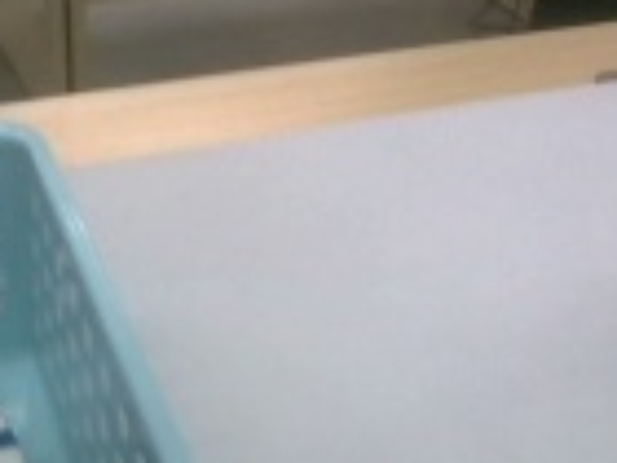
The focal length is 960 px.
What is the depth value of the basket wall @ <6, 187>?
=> 286 millimetres
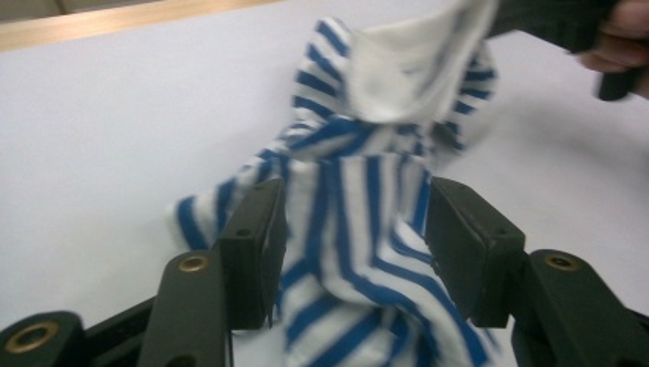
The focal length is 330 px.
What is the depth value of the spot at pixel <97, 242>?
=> 176 millimetres
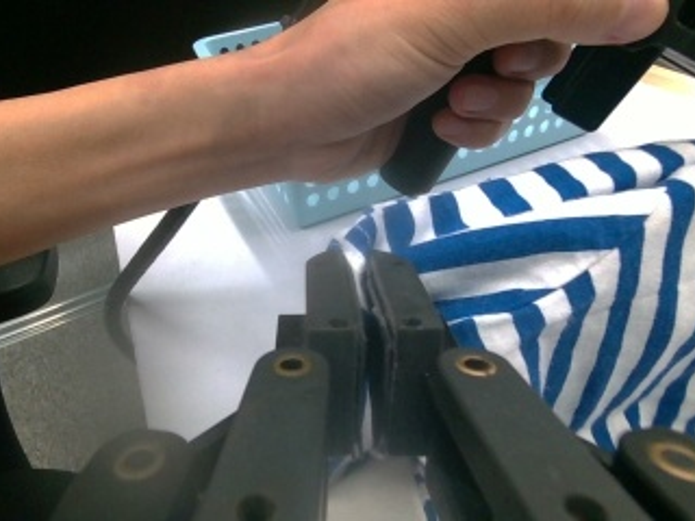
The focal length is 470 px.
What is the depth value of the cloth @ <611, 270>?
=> 143 millimetres
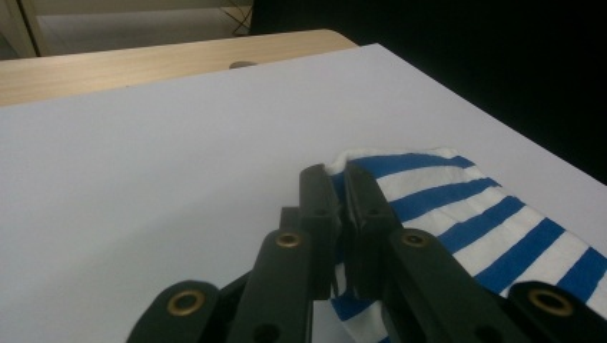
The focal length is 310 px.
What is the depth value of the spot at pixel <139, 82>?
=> 322 millimetres
